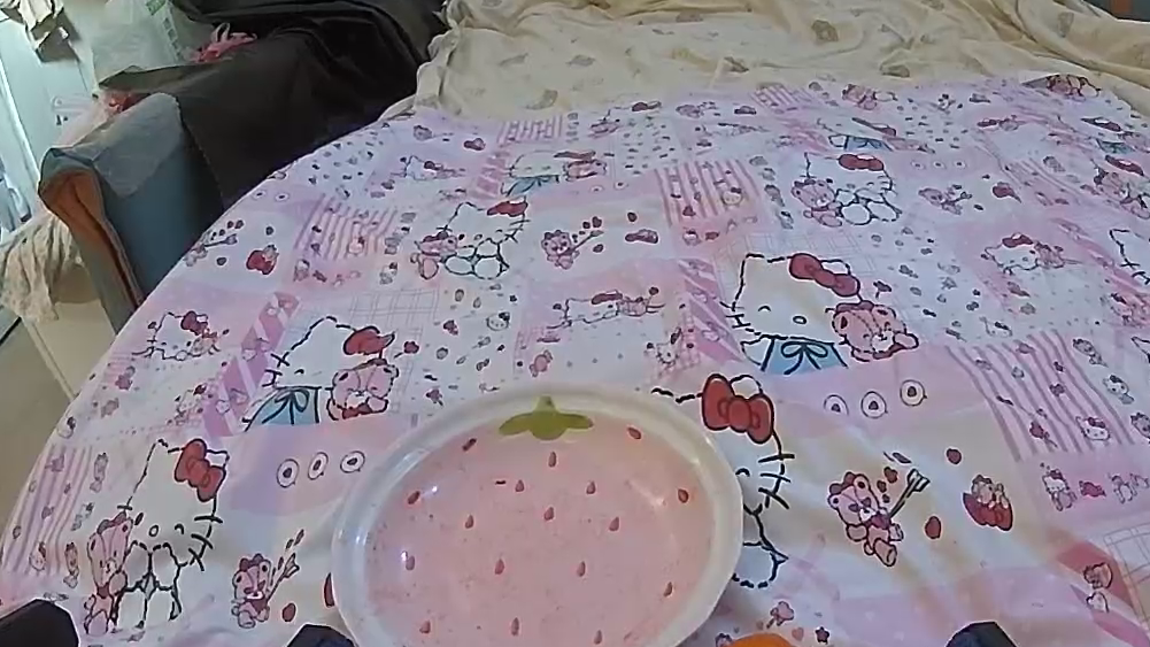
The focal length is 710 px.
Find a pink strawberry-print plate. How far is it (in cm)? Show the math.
Location: (542, 538)
Edges: (338, 607), (737, 484)
Size in the image = sqrt((737 - 338)**2 + (607 - 484)**2) = 418 px
Real size ~ 19.6 cm
Depth = focal length * real size / size in the image = 710 * 19.6 / 418 = 33.3 cm
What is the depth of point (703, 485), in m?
0.347
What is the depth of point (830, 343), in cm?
42.1
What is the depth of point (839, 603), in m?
0.298
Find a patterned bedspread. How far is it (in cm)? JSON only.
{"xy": [1009, 362], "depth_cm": 37.6}
